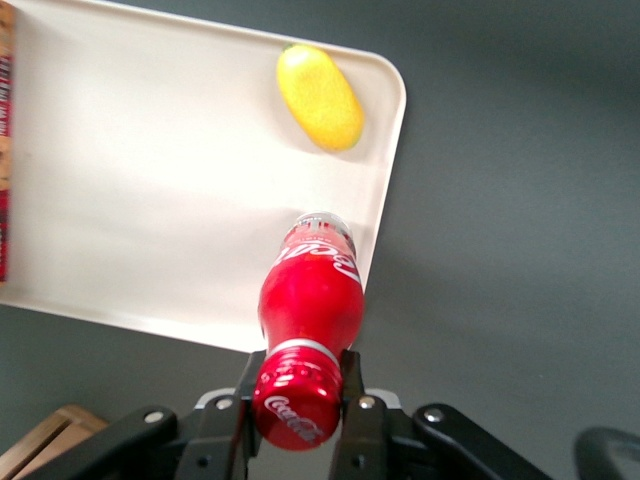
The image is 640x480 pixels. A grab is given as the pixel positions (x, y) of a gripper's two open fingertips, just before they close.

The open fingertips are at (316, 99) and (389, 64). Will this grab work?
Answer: No

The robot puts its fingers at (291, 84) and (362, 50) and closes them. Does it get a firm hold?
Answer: No

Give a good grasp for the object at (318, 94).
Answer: [[285, 128], [356, 75]]

